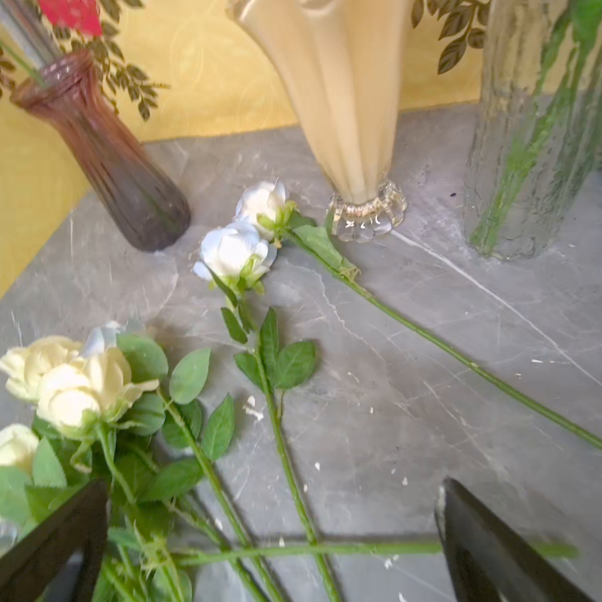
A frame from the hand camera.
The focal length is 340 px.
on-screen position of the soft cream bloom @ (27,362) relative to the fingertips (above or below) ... above
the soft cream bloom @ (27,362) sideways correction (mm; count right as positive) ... -223
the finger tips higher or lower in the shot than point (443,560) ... higher
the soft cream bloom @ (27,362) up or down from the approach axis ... down
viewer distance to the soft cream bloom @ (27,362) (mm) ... 311
